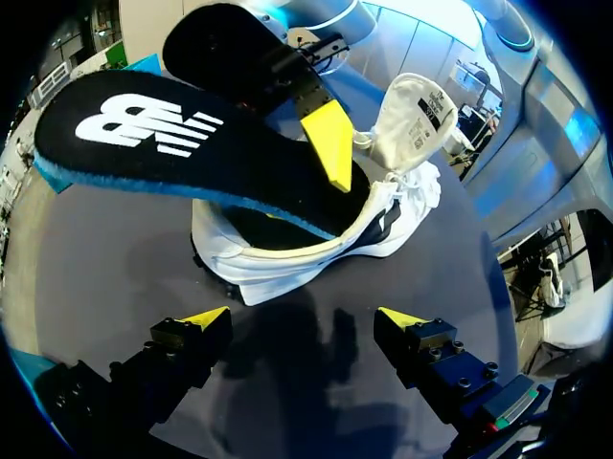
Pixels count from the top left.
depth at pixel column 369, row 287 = 204 millimeters
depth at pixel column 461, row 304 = 201 millimeters
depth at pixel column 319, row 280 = 202 millimeters
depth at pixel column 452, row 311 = 197 millimeters
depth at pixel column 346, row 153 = 84 millimeters
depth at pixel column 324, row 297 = 195 millimeters
